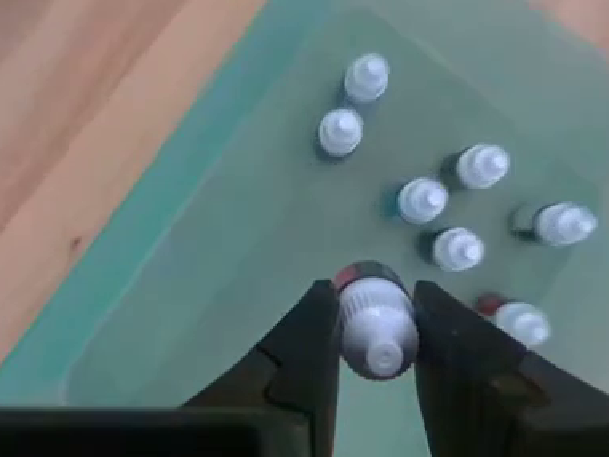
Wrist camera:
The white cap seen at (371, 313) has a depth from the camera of 9cm.
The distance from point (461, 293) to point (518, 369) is 19cm.
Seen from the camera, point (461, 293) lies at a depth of 25cm.
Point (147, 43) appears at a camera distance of 25cm.
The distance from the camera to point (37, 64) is 24cm.
